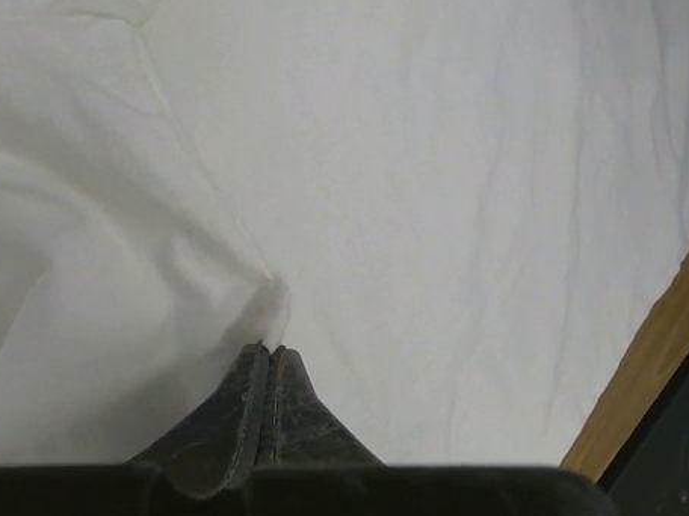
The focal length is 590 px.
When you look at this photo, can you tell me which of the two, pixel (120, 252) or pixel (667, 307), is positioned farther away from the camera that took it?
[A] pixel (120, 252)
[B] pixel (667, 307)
B
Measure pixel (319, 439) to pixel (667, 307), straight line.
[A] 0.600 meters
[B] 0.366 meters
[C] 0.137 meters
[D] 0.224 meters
B
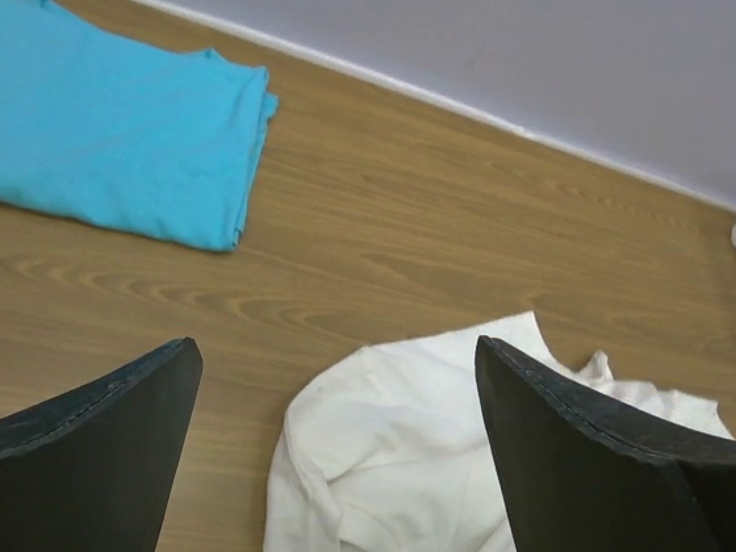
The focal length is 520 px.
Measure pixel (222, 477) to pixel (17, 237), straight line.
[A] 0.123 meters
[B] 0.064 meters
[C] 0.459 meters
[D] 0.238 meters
D
